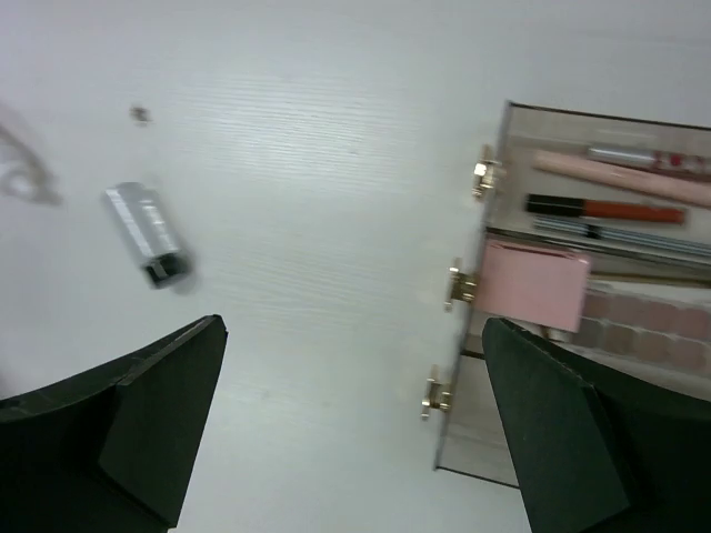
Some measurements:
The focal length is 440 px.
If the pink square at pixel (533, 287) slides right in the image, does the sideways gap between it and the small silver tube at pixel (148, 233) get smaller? no
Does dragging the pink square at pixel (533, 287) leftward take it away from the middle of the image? no
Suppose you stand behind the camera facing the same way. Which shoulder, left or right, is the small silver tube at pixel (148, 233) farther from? right
